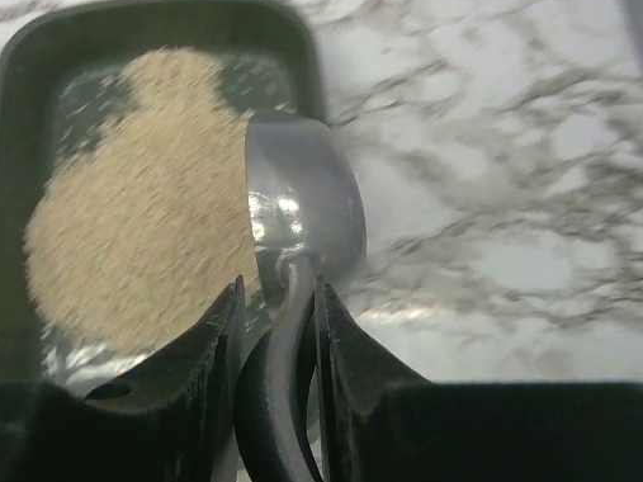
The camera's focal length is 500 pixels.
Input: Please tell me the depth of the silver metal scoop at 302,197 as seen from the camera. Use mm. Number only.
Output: 168
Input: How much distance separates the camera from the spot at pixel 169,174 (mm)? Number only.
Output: 412
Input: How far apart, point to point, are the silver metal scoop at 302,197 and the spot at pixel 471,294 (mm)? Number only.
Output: 269
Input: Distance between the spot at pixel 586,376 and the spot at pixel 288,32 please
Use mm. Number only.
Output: 357
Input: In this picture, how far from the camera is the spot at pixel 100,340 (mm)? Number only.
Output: 388
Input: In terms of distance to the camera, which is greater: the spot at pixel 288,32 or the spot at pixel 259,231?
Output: spot at pixel 288,32
